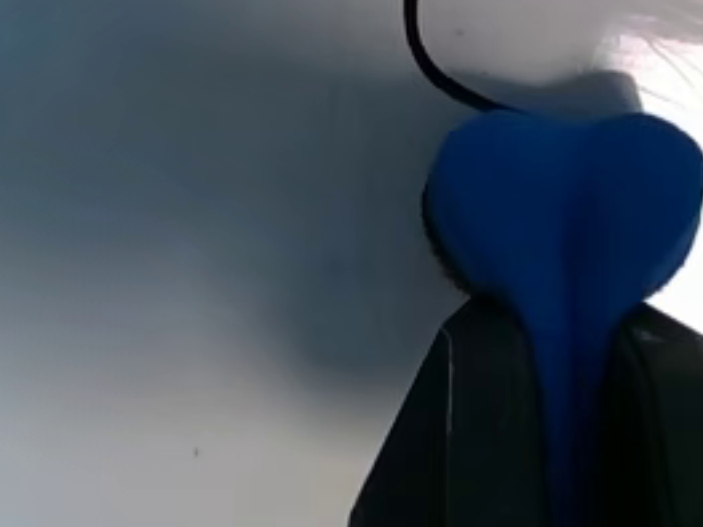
Q: Estimate how far the spot at <20, 145> lies from the point located at <565, 215> in the physical scene. Measure in metres.
A: 0.076 meters
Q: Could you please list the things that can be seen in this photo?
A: A smooth blue object with two rounded lobes, dark angular gripper parts, a thin black cord-like strip and a pale surface are in view.
Q: I'd like the distance from the camera to the point located at <565, 215>. Measure in metres.
A: 0.115 meters
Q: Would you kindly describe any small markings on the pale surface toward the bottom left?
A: There is a tiny dark speck on the otherwise plain surface there.
Q: If I'm looking through this camera, how far away is the spot at <49, 346> in metres?
A: 0.161 meters
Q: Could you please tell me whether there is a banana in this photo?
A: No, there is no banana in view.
